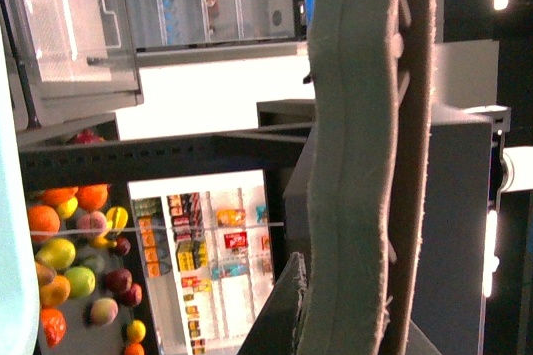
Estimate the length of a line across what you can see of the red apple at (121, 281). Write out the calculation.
Physical span ≈ 8.4 cm
Opposite edges: (104, 281), (131, 281)
Span in the image = 131 − 104 = 27 px
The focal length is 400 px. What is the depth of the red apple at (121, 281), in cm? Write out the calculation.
Depth = focal length × physical span ÷ span in the image = 400 × 8.4 ÷ 27 = 124.4 cm
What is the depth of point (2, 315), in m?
0.20
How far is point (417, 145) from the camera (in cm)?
6.3
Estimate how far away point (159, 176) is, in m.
0.66
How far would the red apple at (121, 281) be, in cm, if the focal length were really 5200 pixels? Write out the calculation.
Depth = focal length × physical span ÷ span in the image = 5200 × 8.4 ÷ 27 = 1617.8 cm
